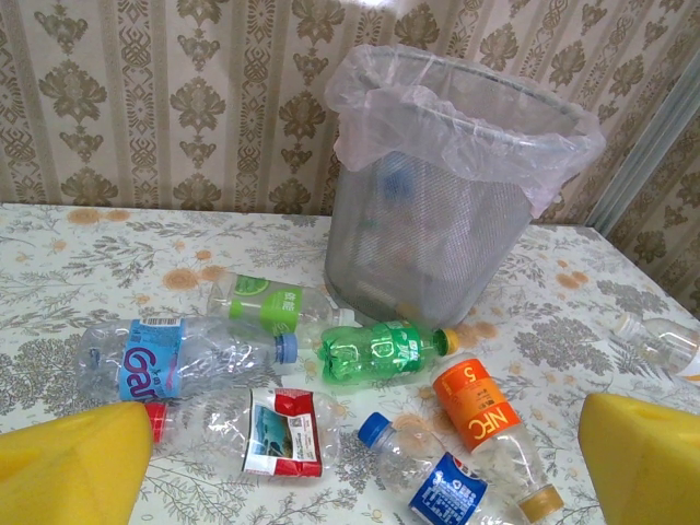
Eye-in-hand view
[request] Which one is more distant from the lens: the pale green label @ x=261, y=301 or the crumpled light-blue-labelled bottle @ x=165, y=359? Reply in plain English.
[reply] Of the two, the pale green label @ x=261, y=301 and the crumpled light-blue-labelled bottle @ x=165, y=359, the farther is the pale green label.
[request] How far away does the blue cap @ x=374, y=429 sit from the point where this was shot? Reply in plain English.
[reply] Along the camera's viewing axis, the blue cap @ x=374, y=429 is 38.1 cm out.
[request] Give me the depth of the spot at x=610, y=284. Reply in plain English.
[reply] The distance from the camera to the spot at x=610, y=284 is 75.1 cm.
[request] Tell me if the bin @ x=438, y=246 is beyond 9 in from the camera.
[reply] Yes
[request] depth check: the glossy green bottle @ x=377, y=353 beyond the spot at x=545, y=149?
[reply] Yes
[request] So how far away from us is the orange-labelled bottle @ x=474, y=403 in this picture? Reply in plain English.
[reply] The z-distance from the camera to the orange-labelled bottle @ x=474, y=403 is 41.2 cm.
